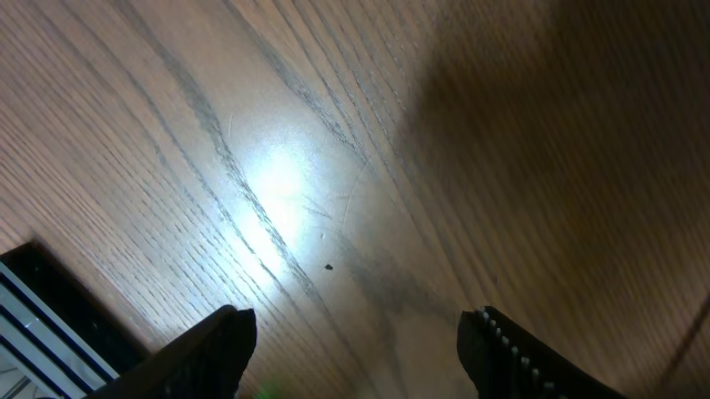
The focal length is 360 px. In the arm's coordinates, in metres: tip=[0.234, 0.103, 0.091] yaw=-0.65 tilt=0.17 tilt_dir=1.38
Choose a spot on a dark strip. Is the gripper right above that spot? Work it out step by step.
Dark strip: pixel (50, 305)
Spot straight below the gripper: (370, 205)
Offset right in the picture ≈ -0.198 m
Offset up in the picture ≈ -0.073 m
Picture right, in the arm's axes = (cos(yaw), sin(yaw)) = (cos(-0.65), sin(-0.65)) = (0.796, -0.605)
Picture up, in the arm's axes = (-sin(yaw), cos(yaw)) = (0.605, 0.796)
Move = offset right × picture right + offset up × picture up = -0.198 × (0.796, -0.605) + (-0.073) × (0.605, 0.796) = (-0.202, 0.062) m
Goal = tip + move = (0.234, 0.103) + (-0.202, 0.062) = (0.032, 0.165) m
Length of the move = √((-0.202)² + 0.062²) = 0.211 m
Lined up (within 0.02 m)? 0.211 ≥ 0.02, so no
